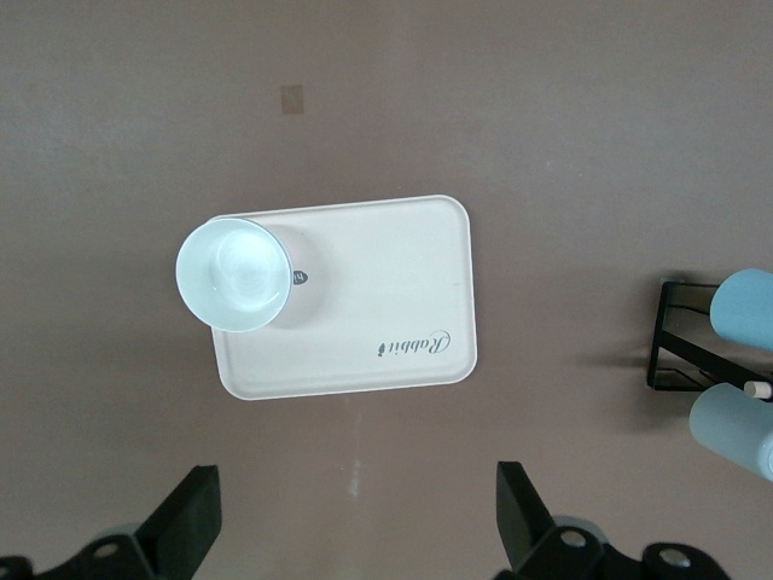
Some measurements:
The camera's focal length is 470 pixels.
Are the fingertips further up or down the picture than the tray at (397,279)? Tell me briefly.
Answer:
In the picture, the fingertips appear further down.
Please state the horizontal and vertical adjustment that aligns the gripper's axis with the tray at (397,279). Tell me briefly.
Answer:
Move the gripper 1.8cm to the right and 4.7cm up.
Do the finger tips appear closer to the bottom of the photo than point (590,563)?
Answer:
No.
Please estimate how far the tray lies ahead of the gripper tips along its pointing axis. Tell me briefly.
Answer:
The tray is 37.7cm ahead.
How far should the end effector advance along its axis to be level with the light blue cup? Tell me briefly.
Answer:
27.3cm in the pointing direction.
